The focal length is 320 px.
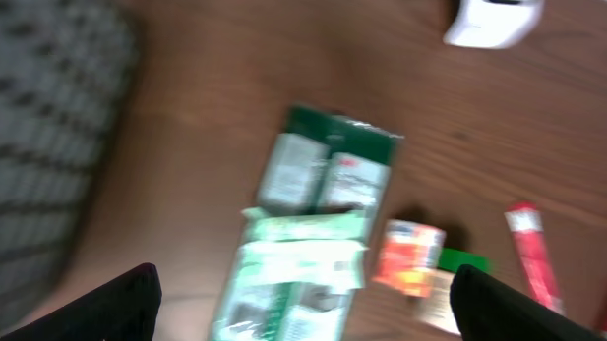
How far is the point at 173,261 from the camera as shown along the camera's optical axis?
0.352 m

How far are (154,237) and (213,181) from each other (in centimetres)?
8.9

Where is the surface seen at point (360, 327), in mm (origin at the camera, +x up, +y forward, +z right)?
(-182, 368, 66)

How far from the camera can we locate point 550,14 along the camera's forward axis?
18.33 inches

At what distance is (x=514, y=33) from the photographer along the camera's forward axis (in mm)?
409

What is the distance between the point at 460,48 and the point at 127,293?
485mm

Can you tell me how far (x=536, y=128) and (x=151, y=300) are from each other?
0.509 meters

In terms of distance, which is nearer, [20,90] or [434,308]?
[20,90]

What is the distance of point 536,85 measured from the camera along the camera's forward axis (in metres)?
0.445

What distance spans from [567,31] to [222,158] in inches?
20.68

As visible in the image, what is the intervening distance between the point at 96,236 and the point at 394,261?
0.326 metres

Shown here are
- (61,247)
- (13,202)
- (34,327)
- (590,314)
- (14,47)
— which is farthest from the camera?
(590,314)

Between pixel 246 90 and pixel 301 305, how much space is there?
0.843ft

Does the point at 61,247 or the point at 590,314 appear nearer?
the point at 61,247

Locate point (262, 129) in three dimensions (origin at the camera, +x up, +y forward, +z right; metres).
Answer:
(0.050, 0.385, -0.050)

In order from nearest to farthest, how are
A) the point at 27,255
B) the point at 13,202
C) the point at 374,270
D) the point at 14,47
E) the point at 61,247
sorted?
the point at 14,47, the point at 13,202, the point at 27,255, the point at 61,247, the point at 374,270

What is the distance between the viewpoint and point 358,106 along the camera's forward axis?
40.6cm

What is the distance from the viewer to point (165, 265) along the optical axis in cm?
35.1

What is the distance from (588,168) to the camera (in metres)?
0.437

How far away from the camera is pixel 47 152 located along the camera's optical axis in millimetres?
239

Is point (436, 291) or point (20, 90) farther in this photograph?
point (436, 291)

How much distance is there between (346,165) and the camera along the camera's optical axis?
37.8 cm

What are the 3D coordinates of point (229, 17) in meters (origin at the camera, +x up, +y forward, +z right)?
(0.194, 0.401, -0.093)
